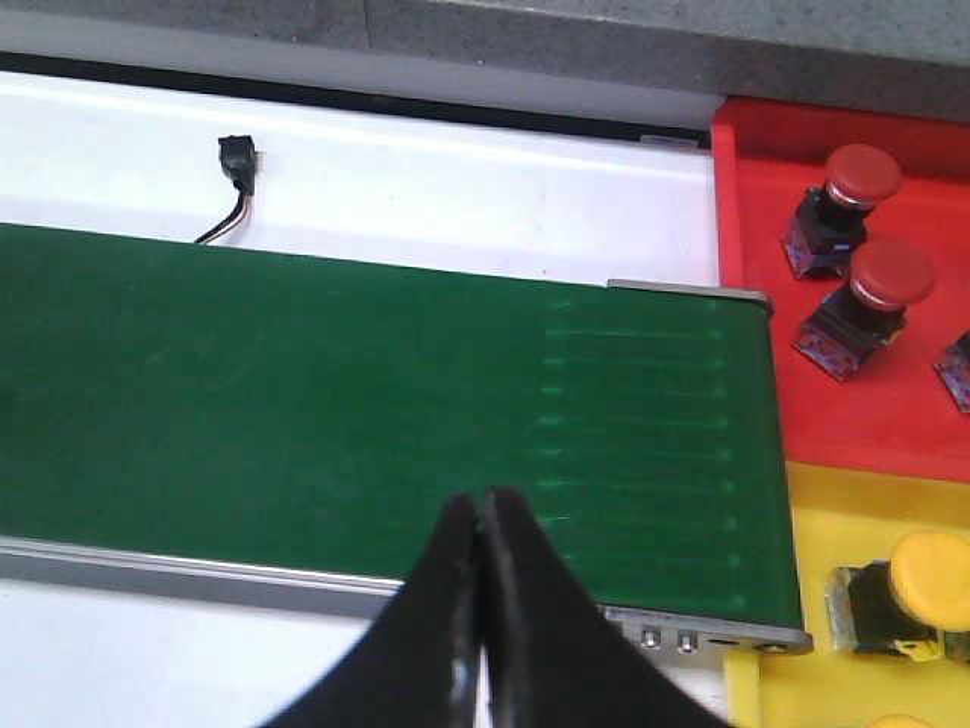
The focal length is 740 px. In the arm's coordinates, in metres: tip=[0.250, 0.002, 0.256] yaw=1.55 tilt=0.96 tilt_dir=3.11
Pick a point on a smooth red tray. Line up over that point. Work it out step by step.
Smooth red tray: pixel (887, 420)
Going straight down, the gripper lands at: (495, 722)
Error right in the image ≈ 0.211 m
Error up in the image ≈ 0.150 m
Image right, in the arm's axes = (cos(yaw), sin(yaw)) = (cos(1.55), sin(1.55)) = (0.021, 1.000)
Image up, in the arm's axes = (-sin(yaw), cos(yaw)) = (-1.000, 0.021)
Move = error right × image right + error up × image up = 0.211 × (0.021, 1.000) + 0.150 × (-1.000, 0.021) = (-0.146, 0.214) m
Target = tip + move = (0.250, 0.002) + (-0.146, 0.214) = (0.104, 0.216) m
Length of the move = √((-0.146)² + 0.214²) = 0.259 m
Lined up to begin with (within 0.02 m)? 0.259 ≥ 0.02, so no
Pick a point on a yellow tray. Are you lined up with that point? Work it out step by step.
Yellow tray: pixel (854, 514)
Going straight down, the gripper lands at: (495, 722)
Error right in the image ≈ 0.178 m
Error up in the image ≈ 0.099 m
Image right, in the arm's axes = (cos(yaw), sin(yaw)) = (cos(1.55), sin(1.55)) = (0.021, 1.000)
Image up, in the arm's axes = (-sin(yaw), cos(yaw)) = (-1.000, 0.021)
Move = error right × image right + error up × image up = 0.178 × (0.021, 1.000) + 0.099 × (-1.000, 0.021) = (-0.095, 0.180) m
Target = tip + move = (0.250, 0.002) + (-0.095, 0.180) = (0.155, 0.182) m
Length of the move = √((-0.095)² + 0.180²) = 0.204 m
Lined up (within 0.02 m)? 0.204 ≥ 0.02, so no
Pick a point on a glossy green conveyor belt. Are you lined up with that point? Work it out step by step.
Glossy green conveyor belt: pixel (214, 402)
Going straight down, the gripper lands at: (495, 722)
Error right in the image ≈ -0.117 m
Error up in the image ≈ 0.122 m
Image right, in the arm's axes = (cos(yaw), sin(yaw)) = (cos(1.55), sin(1.55)) = (0.021, 1.000)
Image up, in the arm's axes = (-sin(yaw), cos(yaw)) = (-1.000, 0.021)
Move = error right × image right + error up × image up = -0.117 × (0.021, 1.000) + 0.122 × (-1.000, 0.021) = (-0.124, -0.114) m
Target = tip + move = (0.250, 0.002) + (-0.124, -0.114) = (0.126, -0.112) m
Length of the move = √((-0.124)² + (-0.114)²) = 0.168 m
Lined up (within 0.02 m)? 0.168 ≥ 0.02, so no
